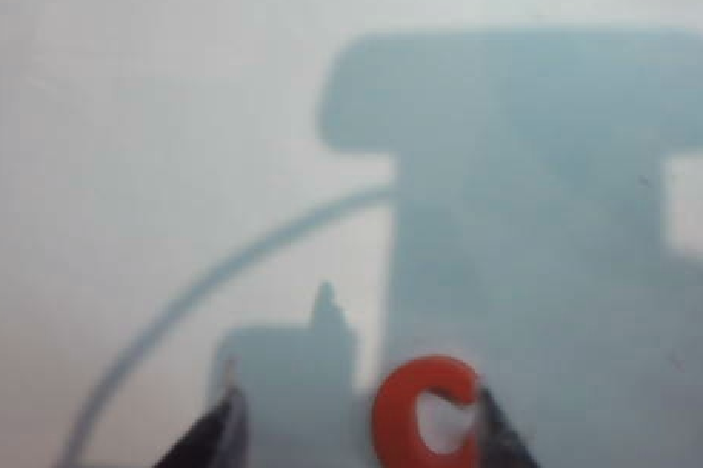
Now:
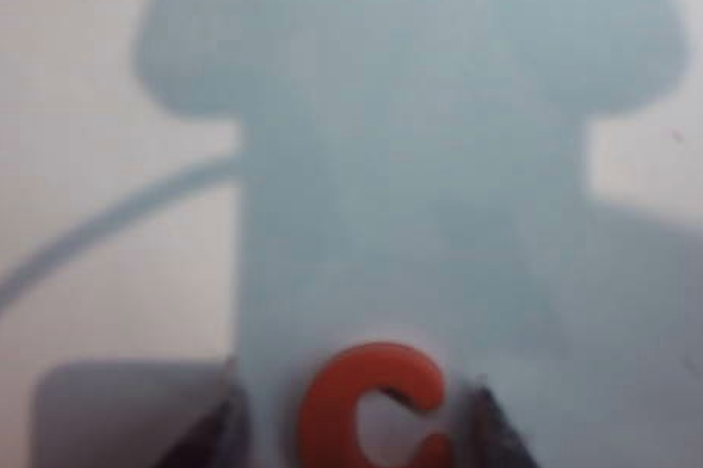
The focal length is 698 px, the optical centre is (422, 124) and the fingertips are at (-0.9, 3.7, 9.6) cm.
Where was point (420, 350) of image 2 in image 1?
[462, 360]
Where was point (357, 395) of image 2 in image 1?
[415, 395]
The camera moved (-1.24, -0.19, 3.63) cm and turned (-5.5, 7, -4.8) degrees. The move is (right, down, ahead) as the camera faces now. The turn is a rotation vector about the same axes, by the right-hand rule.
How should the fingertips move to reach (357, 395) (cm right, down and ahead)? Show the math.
In image 1: (415, 395)
Lens distortion: small
Without the rotation = (415, 395) rotated by (5.5, -7, 4.8) degrees = (311, 318)
Shift in y = 318 − 395 = -77 px
Pixels from centre = 318 − 124 = 194 px
Depth = (focal length × move down − pixels from centre × move ahead) ÷ shift = (698 × (-0.19) − 194 × 3.63) ÷ (-77) = (-132.62 − 704.22) ÷ (-77) = -836.84 ÷ (-77) = 10.9 cm
Right of the camera = (x − centre x) × depth ÷ focal length = (357 − 422) × 10.9 ÷ 698 = -1.0 cm
Down from the camera = (y − centre y) × depth ÷ focal length = (395 − 124) × 10.9 ÷ 698 = 4.2 cm
Offset = (right, down, depth) − fingertips = (-1.0, 4.2, 10.9) − (-0.9, 3.7, 9.6) = (-0.1, 0.5, 1.3) cm
Is that point where the fingertips would close? maybe
